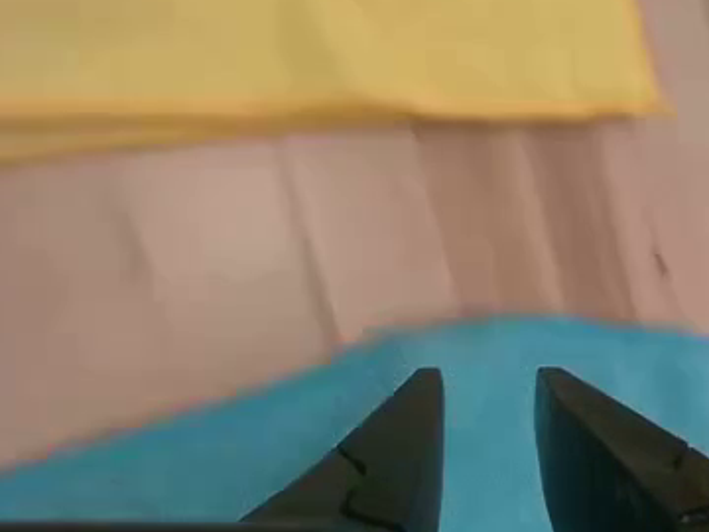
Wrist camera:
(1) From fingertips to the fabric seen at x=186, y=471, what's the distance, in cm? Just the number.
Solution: 9.0
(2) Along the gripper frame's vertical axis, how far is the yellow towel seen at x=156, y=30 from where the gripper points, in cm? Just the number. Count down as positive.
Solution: -5.8
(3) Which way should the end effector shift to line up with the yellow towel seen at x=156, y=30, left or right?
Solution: left
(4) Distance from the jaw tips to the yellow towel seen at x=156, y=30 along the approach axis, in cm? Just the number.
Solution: 7.8
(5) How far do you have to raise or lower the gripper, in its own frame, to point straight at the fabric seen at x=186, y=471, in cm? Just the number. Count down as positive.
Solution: 4.4
